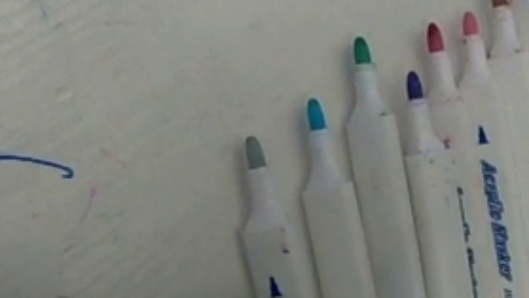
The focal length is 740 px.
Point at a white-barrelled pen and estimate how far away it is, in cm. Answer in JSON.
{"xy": [374, 141], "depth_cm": 18.2}
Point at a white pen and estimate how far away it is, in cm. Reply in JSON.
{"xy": [277, 257], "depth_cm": 17.3}
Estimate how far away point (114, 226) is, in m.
0.15
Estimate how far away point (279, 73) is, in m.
0.17
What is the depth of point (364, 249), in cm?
18.2
